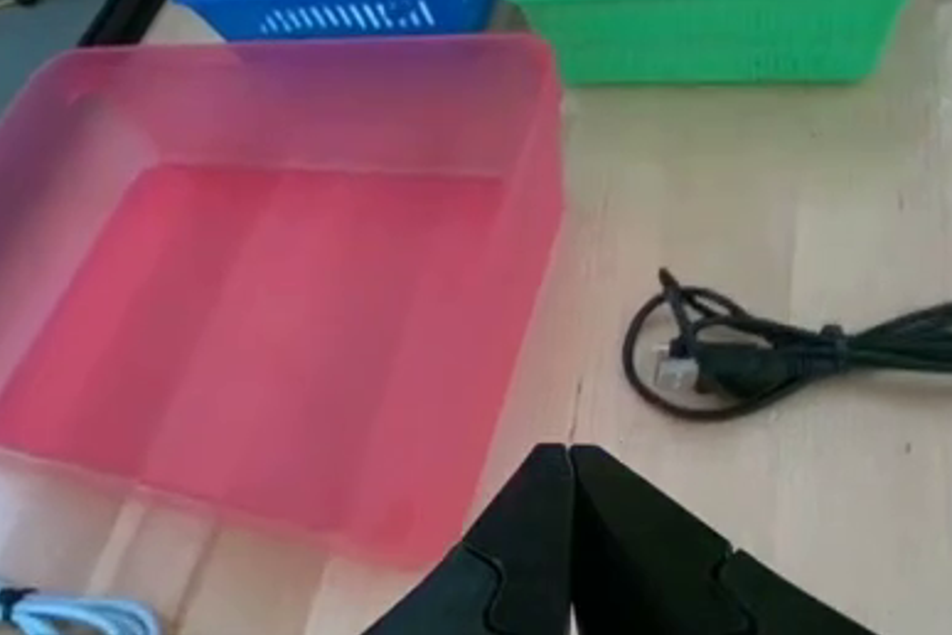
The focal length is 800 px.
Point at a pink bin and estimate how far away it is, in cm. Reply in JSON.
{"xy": [198, 306], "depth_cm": 35.4}
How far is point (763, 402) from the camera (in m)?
0.255
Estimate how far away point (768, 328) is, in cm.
25.7
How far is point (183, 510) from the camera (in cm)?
30.0
